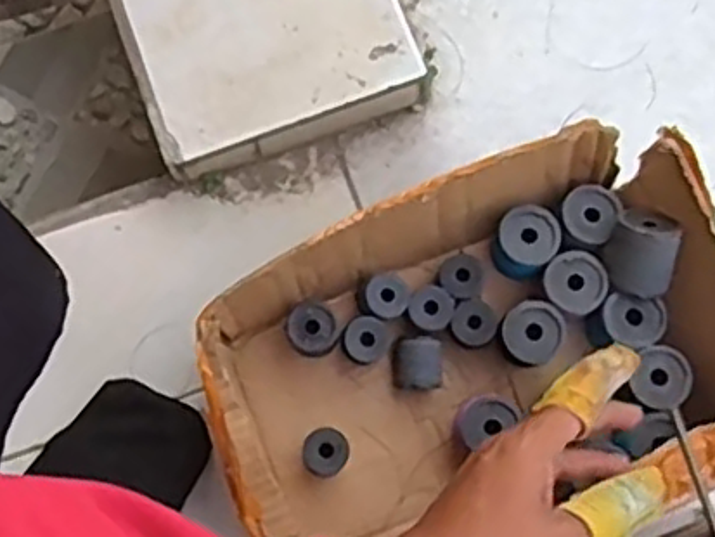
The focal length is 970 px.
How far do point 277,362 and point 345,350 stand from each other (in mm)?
53

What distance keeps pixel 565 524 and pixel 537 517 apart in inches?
0.57

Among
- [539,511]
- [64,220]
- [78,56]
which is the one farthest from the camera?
[78,56]

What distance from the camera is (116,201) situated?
2.474ft

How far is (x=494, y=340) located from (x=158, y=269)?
263 millimetres

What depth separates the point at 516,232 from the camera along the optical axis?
0.70 m

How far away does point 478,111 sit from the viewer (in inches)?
30.56

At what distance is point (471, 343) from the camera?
2.306ft

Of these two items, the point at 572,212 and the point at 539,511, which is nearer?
the point at 539,511

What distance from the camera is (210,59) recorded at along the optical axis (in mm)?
730

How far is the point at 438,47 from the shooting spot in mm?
791

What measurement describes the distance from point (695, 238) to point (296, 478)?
32.9 centimetres

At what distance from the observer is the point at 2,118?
94.3 centimetres

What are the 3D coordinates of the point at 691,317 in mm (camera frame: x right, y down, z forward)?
(231, 34, 675)

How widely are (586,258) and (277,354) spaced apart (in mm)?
236

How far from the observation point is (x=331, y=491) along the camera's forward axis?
2.332 ft

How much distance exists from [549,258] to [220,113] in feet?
0.87

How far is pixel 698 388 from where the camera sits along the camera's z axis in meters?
0.67

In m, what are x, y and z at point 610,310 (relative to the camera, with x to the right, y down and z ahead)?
(0.180, 0.030, 0.695)

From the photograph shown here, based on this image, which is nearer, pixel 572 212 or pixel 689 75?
pixel 572 212

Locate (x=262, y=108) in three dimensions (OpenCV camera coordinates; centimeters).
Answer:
(-7.1, -12.0, 72.5)

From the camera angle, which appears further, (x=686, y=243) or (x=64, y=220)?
(x=64, y=220)

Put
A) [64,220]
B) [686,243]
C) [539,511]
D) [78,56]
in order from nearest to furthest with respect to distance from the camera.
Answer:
1. [539,511]
2. [686,243]
3. [64,220]
4. [78,56]
